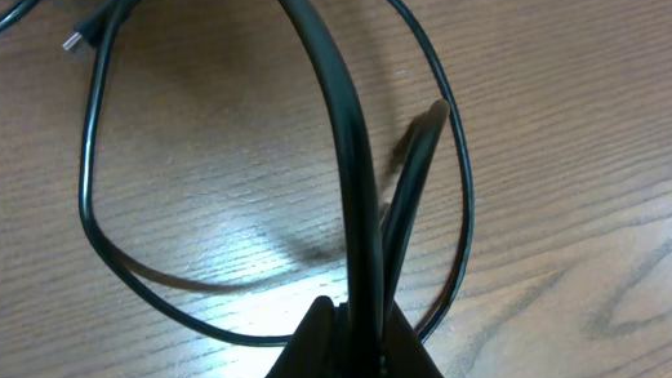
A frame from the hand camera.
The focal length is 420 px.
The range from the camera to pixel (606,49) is 0.216 meters.
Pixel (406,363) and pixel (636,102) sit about 0.239 meters from each other.
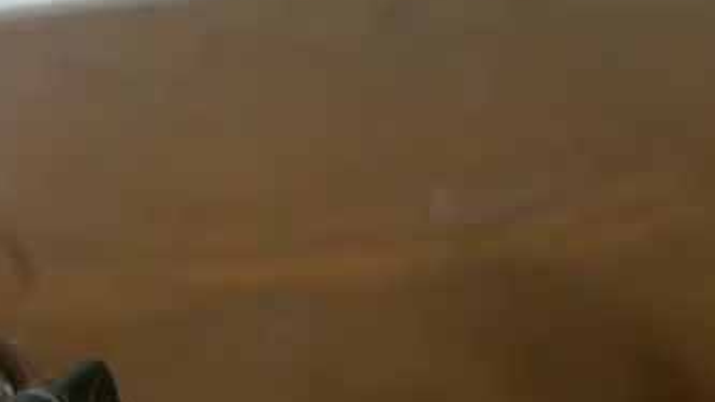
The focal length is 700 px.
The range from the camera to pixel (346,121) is 0.415 meters.
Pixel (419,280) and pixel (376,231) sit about 0.040 meters from each other.
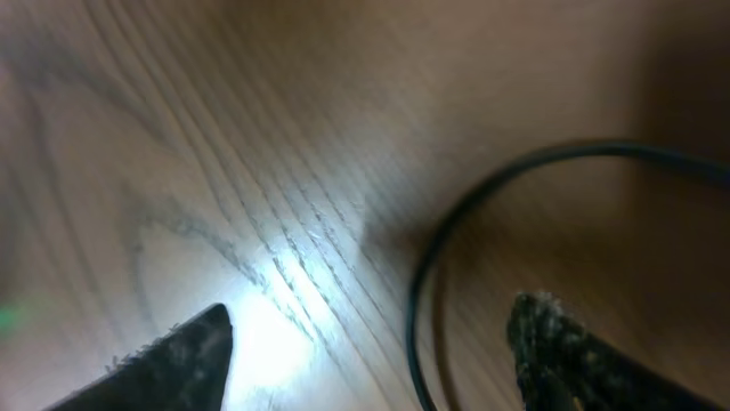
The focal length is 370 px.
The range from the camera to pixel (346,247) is 0.147 meters.
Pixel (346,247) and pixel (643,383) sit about 0.102 meters from each other.
